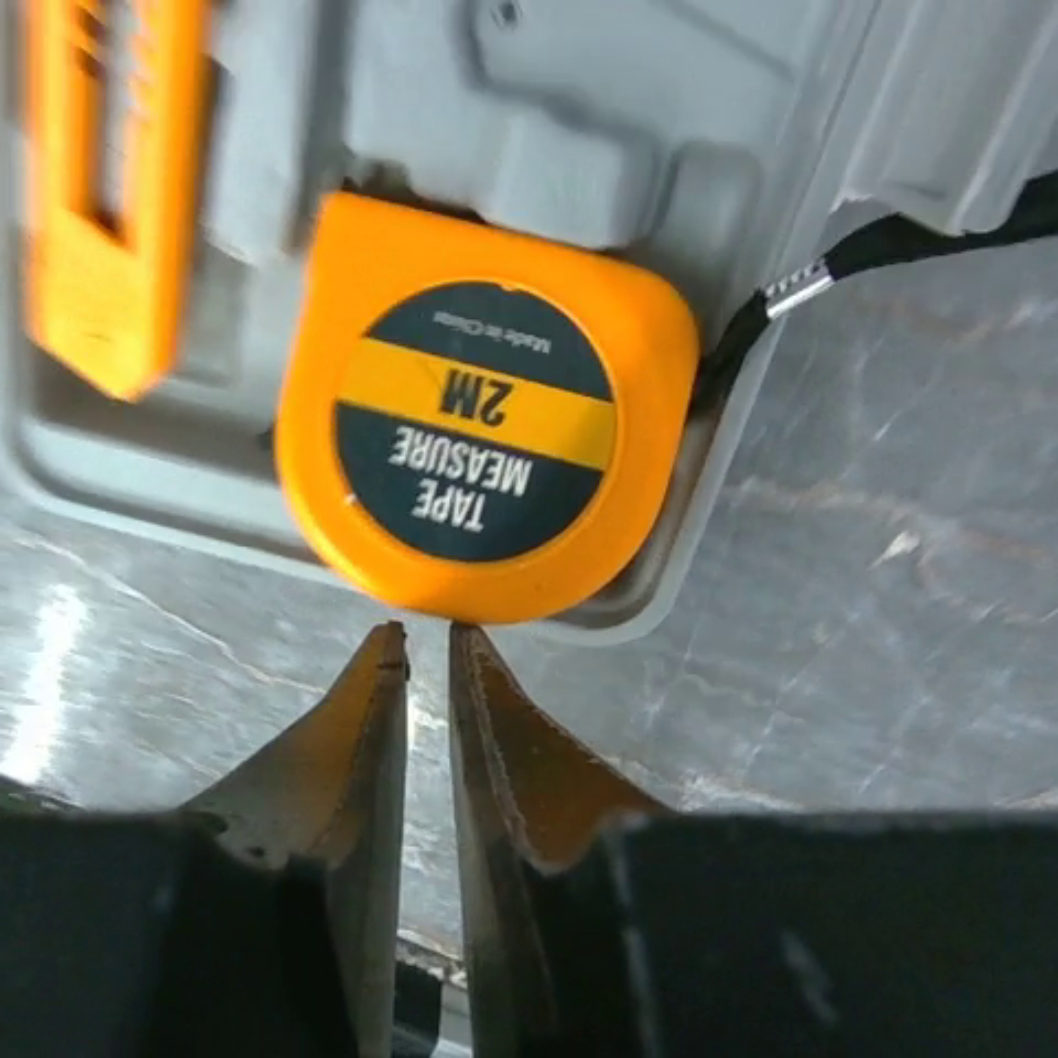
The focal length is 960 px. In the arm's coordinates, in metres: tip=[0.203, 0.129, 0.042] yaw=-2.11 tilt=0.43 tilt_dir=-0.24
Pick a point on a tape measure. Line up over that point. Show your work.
Tape measure: at (497, 353)
Going straight down, the gripper lands at: (458, 526)
Gap right in the image ≈ 0.009 m
Gap up in the image ≈ 0.046 m
Image right, in the arm's axes = (cos(yaw), sin(yaw)) = (cos(-2.11), sin(-2.11)) = (-0.513, -0.858)
Image up, in the arm's axes = (-sin(yaw), cos(yaw)) = (0.858, -0.513)
Move = gap right × image right + gap up × image up = 0.009 × (-0.513, -0.858) + 0.046 × (0.858, -0.513) = (0.035, -0.031) m
Goal = tip + move = (0.203, 0.129) + (0.035, -0.031) = (0.238, 0.098) m
Length of the move = √(0.035² + (-0.031)²) = 0.047 m
Already lined up (within 0.02 m)? 0.047 ≥ 0.02, so no
